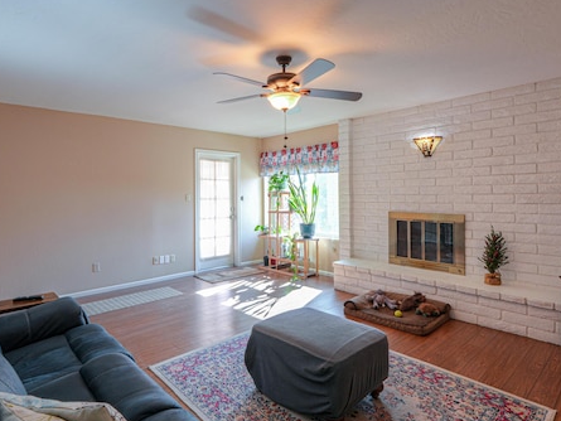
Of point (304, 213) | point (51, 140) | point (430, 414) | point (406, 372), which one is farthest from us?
point (304, 213)

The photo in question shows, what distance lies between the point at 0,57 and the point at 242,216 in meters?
4.27

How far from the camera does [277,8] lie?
1964 mm

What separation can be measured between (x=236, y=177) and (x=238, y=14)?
4375 mm

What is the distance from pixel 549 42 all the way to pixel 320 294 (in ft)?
11.6

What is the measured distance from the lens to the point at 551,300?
310cm

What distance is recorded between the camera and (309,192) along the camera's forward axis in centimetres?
587

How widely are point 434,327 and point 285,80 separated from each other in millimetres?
2758

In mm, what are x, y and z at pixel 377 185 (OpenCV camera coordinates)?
(1358, -355, 4760)

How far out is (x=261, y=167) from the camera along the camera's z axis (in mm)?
6634

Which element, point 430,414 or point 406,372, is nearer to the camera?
point 430,414

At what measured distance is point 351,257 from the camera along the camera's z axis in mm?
5091

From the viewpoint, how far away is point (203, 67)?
287cm

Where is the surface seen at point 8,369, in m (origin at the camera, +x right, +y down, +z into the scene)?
(-1.11, 0.65, 1.45)

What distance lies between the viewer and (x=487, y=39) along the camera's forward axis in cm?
238

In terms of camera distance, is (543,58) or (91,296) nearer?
(543,58)

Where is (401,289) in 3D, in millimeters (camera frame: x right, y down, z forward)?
(1469, 943, 4197)

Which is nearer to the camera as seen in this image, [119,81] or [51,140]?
[119,81]

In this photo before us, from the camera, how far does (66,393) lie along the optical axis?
1.50 m

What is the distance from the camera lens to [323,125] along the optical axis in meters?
5.52

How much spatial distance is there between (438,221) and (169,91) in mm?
3438

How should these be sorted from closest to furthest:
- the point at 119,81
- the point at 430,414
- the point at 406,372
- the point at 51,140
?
the point at 430,414
the point at 406,372
the point at 119,81
the point at 51,140

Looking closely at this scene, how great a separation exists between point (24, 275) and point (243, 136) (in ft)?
12.8
